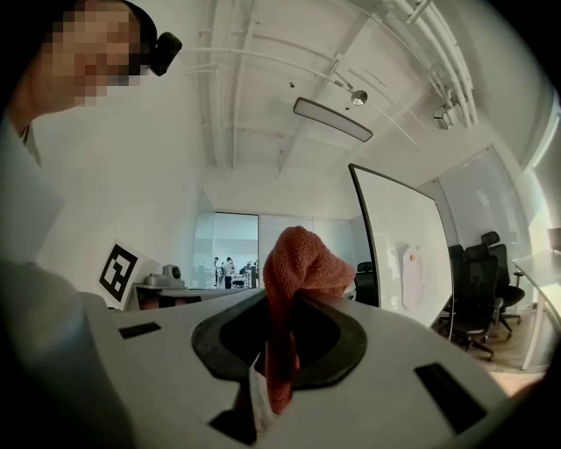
> What's the depth of the red cloth at (296, 264) in this frame, in m? Leave out the unit.
0.09
> What's the 3D distance the red cloth at (296, 264) to the spot at (202, 270), in m? Leave out the unit.
2.26
> How far away does the spot at (234, 214) sit from the point where this was shot, in m? Leave out the unit.
2.62
> Need depth of the spot at (202, 270) from the camera. In m, please. Leave out the unit.
1.83
> Is the spot at (232, 227) in excess of 1.6 m from the lens?
yes
